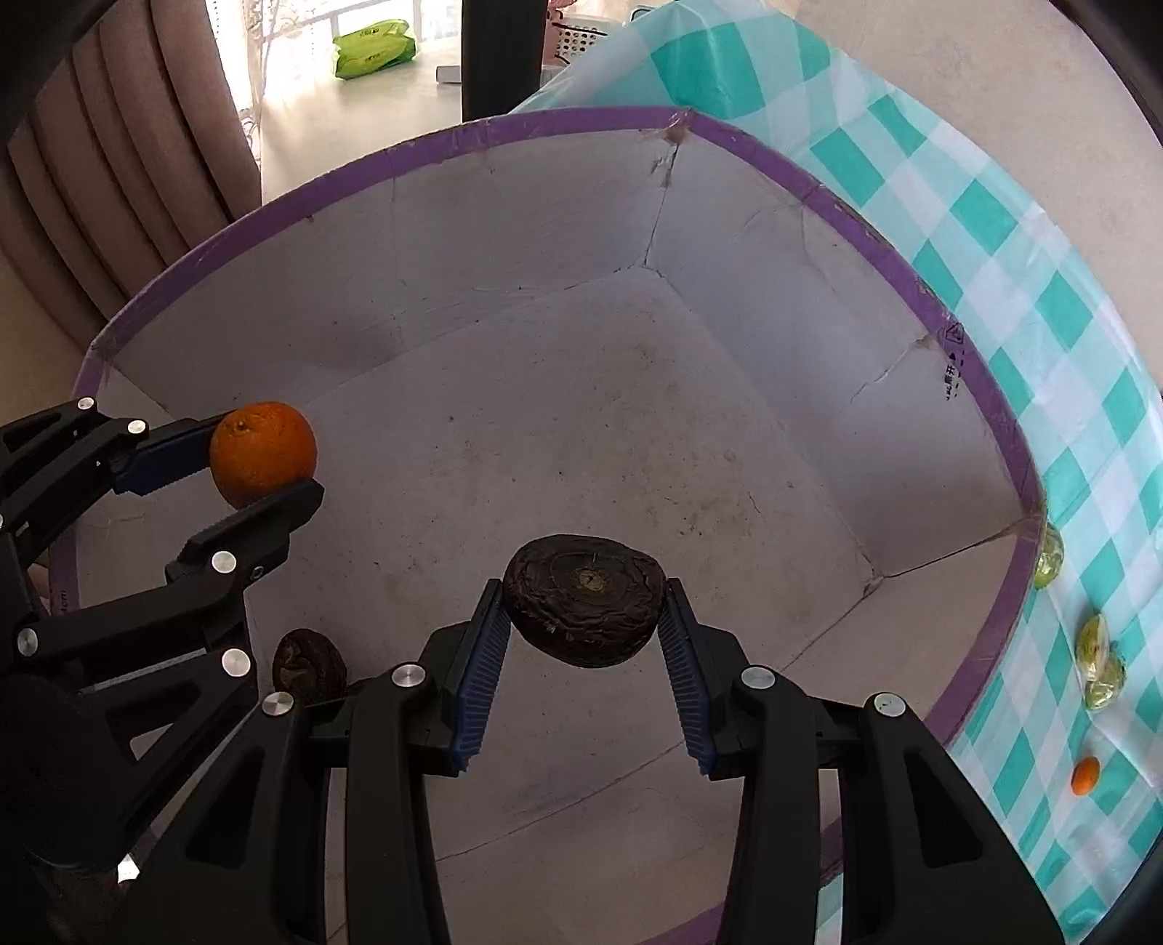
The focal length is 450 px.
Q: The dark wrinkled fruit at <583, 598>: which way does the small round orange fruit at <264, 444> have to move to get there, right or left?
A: right
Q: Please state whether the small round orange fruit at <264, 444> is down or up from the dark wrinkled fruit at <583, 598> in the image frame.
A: up
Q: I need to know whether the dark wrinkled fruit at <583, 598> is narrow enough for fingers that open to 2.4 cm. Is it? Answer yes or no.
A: no
